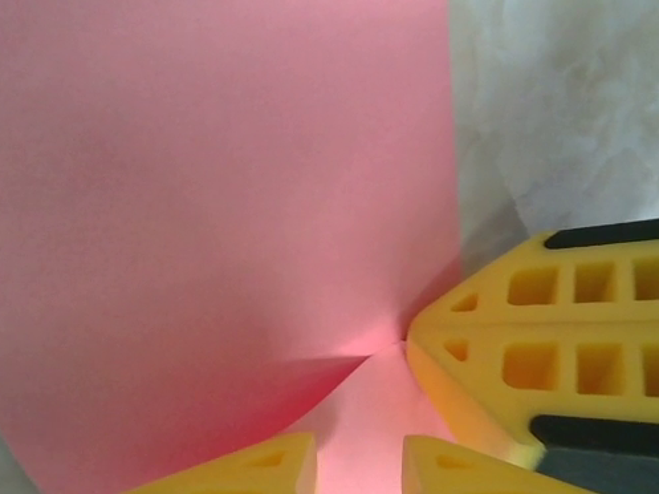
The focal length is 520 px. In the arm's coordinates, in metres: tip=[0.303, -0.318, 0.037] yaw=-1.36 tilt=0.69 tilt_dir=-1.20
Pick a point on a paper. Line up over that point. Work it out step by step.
Paper: at (206, 144)
Going straight down, the gripper lands at: (298, 405)
Error right in the image ≈ -0.015 m
Error up in the image ≈ 0.054 m
Image right, in the arm's axes = (cos(yaw), sin(yaw)) = (cos(-1.36), sin(-1.36)) = (0.209, -0.978)
Image up, in the arm's axes = (-sin(yaw), cos(yaw)) = (0.978, 0.209)
Move = error right × image right + error up × image up = -0.015 × (0.209, -0.978) + 0.054 × (0.978, 0.209) = (0.050, 0.026) m
Target = tip + move = (0.303, -0.318) + (0.050, 0.026) = (0.353, -0.292) m
Distance to move = √(0.050² + 0.026²) = 0.056 m
Lined up to begin with (within 0.02 m)? 0.056 ≥ 0.02, so no
